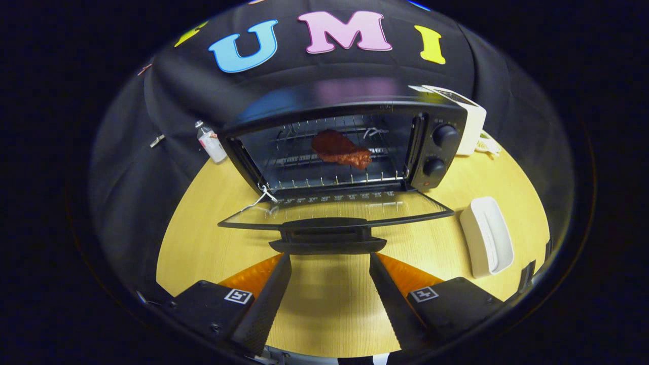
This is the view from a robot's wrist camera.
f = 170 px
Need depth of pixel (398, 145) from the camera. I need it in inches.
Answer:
Approx. 10.1 in.
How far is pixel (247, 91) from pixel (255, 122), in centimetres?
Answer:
Approx. 62.3 cm.
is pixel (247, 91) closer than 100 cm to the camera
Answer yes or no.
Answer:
Yes.
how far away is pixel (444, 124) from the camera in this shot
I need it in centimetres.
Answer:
Approx. 15.7 cm.
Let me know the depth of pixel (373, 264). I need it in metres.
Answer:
Approx. 0.129 m.
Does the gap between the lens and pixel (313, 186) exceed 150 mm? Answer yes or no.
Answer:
Yes.
